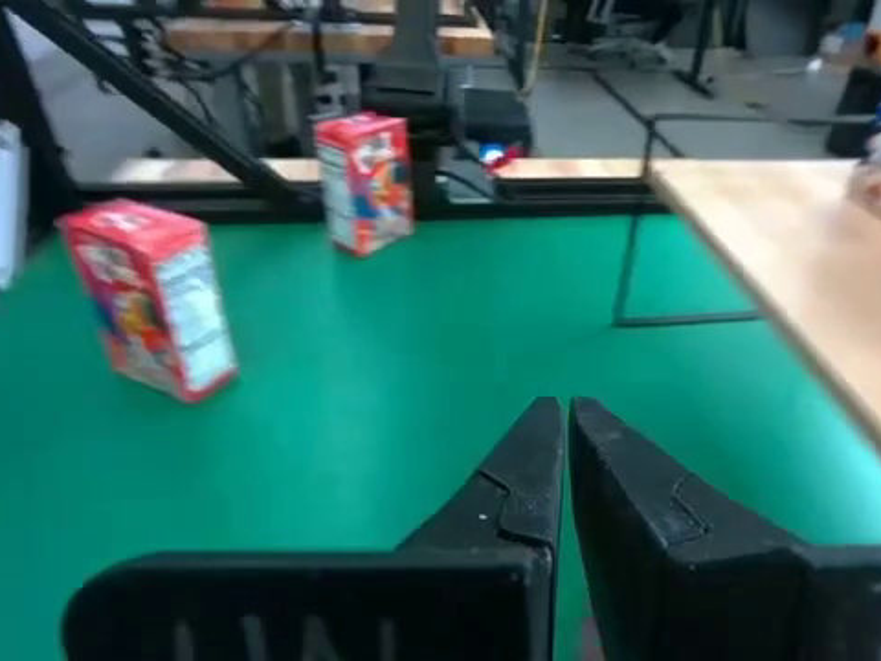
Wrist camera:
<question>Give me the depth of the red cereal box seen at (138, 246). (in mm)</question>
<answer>I'd estimate 346 millimetres.</answer>
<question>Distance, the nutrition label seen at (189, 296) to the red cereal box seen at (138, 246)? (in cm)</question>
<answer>Estimated: 4.5 centimetres.</answer>
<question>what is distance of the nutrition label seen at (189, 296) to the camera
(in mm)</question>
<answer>The nutrition label seen at (189, 296) sits about 380 millimetres away.</answer>
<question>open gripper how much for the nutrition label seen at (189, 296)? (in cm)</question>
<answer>My estimate is 3.4 centimetres.</answer>
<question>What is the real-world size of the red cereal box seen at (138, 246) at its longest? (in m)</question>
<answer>Maybe 0.137 metres.</answer>
